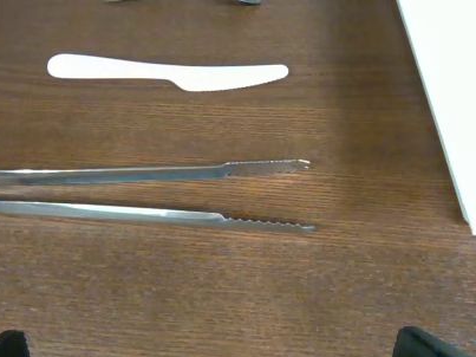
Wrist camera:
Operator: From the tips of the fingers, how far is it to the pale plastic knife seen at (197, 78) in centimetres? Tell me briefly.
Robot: 21.4 centimetres in a straight line.
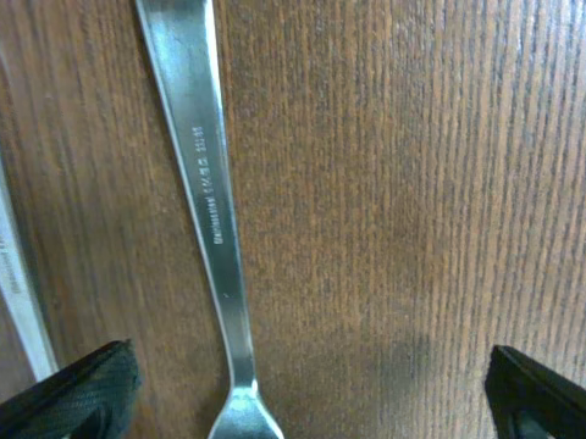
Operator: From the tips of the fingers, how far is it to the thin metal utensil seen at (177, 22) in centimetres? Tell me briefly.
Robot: 8.9 centimetres in a straight line.
